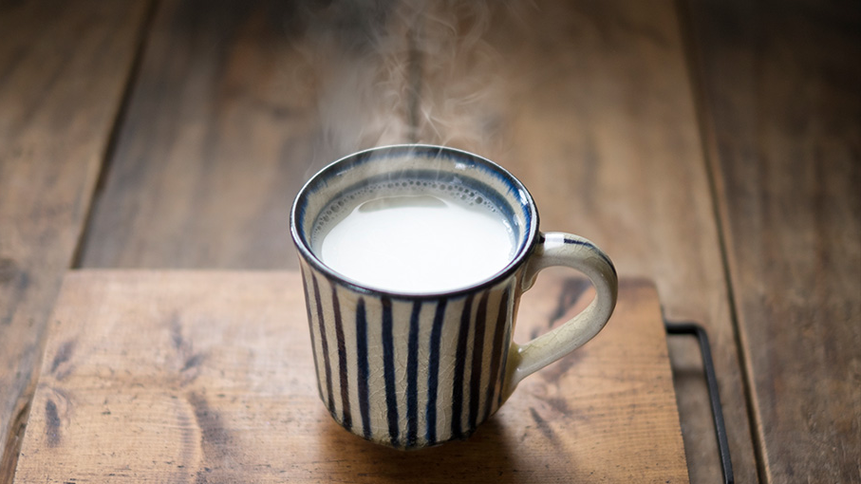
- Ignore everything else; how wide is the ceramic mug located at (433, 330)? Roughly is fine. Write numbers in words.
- ten centimetres
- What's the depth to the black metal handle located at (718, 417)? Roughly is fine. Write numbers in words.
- fifty-one centimetres
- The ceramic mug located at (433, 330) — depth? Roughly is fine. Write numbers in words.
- forty-three centimetres
